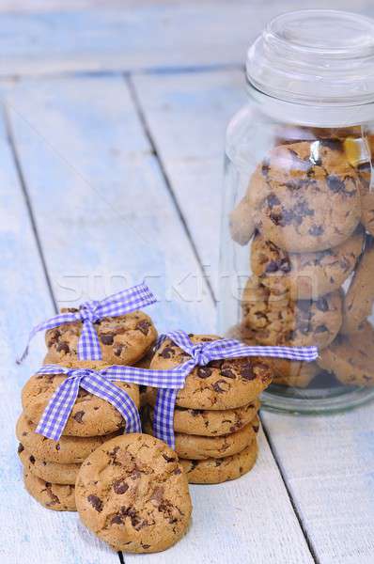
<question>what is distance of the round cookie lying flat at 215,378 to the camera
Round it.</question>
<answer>77cm.</answer>
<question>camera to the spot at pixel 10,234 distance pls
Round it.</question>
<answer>102cm.</answer>
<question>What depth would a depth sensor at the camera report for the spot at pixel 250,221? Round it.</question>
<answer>82cm.</answer>
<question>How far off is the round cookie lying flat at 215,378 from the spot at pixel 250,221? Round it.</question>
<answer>11cm.</answer>
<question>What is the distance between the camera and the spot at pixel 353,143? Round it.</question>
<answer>82cm.</answer>
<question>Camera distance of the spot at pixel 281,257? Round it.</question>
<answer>81cm.</answer>
